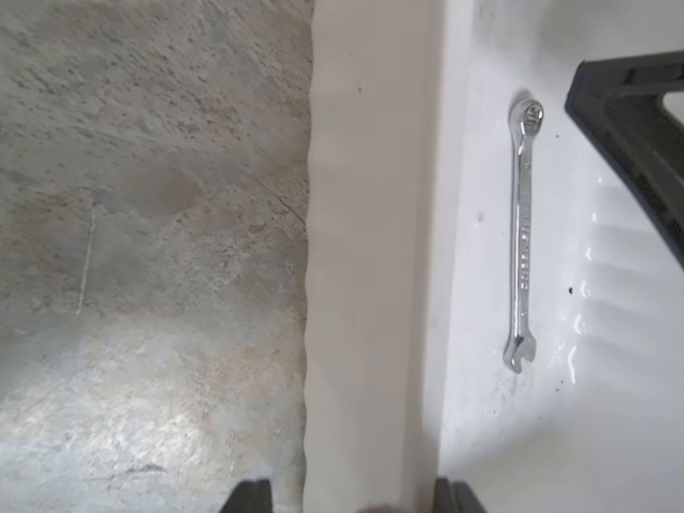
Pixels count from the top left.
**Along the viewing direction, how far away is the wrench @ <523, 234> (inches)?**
7.1

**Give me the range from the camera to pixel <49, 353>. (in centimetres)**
12.1

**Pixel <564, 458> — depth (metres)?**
0.215

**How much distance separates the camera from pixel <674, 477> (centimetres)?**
20.1

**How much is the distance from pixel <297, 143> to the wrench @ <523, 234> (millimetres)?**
88

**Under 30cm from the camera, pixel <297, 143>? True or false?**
true

